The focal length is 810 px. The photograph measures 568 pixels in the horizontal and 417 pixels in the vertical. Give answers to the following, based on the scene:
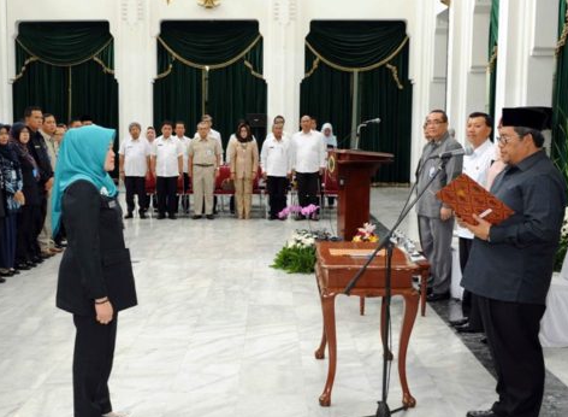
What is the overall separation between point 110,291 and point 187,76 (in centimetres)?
1258

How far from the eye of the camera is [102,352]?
11.0 feet

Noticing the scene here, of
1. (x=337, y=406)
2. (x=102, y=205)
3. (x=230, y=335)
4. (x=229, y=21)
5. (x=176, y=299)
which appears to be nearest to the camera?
(x=102, y=205)

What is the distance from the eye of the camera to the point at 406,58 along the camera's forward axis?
15.6 metres

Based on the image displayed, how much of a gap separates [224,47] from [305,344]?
11117 mm

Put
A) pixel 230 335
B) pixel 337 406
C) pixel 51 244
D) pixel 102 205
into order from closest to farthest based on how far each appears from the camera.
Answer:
pixel 102 205 → pixel 337 406 → pixel 230 335 → pixel 51 244

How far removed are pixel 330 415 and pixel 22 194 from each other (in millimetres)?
4236

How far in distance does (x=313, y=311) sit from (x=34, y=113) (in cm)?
362

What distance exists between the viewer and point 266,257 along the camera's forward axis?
8201 millimetres

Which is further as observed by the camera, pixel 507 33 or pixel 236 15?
pixel 236 15

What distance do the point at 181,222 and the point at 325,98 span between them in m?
5.58

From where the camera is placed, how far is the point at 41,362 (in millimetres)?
4568

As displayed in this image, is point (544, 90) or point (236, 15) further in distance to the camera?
point (236, 15)

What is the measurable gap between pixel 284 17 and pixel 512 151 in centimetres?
1178

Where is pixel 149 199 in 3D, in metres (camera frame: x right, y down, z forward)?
(-1.98, -0.13, 11.92)

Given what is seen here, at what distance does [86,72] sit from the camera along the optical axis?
1546 centimetres

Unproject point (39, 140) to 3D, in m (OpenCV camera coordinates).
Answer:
(-2.36, -0.66, 7.77)

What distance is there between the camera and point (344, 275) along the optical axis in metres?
3.80

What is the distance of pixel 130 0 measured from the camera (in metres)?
14.7

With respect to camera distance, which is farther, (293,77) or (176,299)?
(293,77)

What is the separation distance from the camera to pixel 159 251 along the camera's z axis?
8.56 m

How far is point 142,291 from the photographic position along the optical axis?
6553 millimetres

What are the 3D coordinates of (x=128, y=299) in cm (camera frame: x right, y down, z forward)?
(-64, 37, 332)
